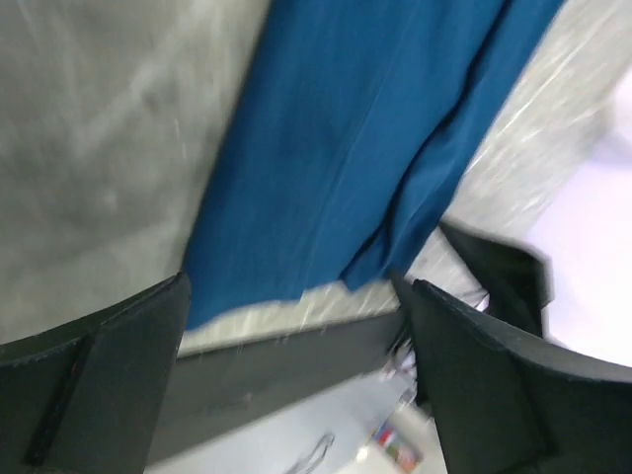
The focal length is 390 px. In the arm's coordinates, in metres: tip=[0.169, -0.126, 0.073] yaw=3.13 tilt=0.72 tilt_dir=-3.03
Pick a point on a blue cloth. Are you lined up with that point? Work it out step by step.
Blue cloth: pixel (371, 101)
Where the gripper would land if it went straight down: (216, 204)
Error right in the image ≈ 0.100 m
Error up in the image ≈ 0.020 m
Image right, in the arm's axes = (cos(yaw), sin(yaw)) = (cos(3.13), sin(3.13)) = (-1.000, 0.012)
Image up, in the arm's axes = (-sin(yaw), cos(yaw)) = (-0.012, -1.000)
Move = error right * image right + error up * image up = 0.100 * (-1.000, 0.012) + 0.020 * (-0.012, -1.000) = (-0.100, -0.019) m
Target = tip + move = (0.169, -0.126) + (-0.100, -0.019) = (0.069, -0.145) m
Distance to move = sqrt((-0.100)^2 + (-0.019)^2) = 0.102 m
Lined up (within 0.02 m)? 0.102 >= 0.02, so no
